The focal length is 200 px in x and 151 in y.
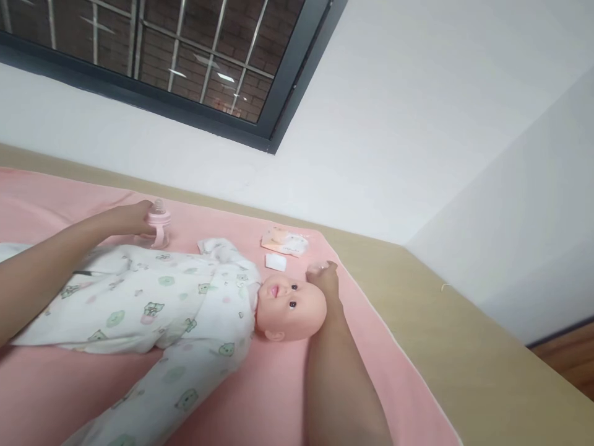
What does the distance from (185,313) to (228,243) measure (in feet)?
0.824

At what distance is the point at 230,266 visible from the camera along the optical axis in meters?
0.319

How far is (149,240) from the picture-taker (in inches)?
15.37

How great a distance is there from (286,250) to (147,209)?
0.337 meters

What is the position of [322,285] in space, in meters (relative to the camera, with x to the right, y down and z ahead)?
(0.054, 0.174, 0.426)

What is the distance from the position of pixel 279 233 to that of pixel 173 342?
15.13 inches

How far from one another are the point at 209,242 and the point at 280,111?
2.041ft

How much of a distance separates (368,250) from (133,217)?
2.349ft

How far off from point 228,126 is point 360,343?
85.0cm

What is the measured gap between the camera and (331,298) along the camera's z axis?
1.285 ft

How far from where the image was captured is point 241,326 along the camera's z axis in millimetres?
246

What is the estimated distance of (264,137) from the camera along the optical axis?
701 mm

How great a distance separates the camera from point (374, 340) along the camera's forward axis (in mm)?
388

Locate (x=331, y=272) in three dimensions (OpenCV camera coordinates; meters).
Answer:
(0.081, 0.153, 0.472)

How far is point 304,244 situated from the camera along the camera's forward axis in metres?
0.565

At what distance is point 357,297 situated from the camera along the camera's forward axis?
49.7 centimetres

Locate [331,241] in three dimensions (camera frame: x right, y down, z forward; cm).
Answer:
(13.0, 9.4, 76.6)

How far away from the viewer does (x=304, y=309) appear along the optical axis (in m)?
0.278
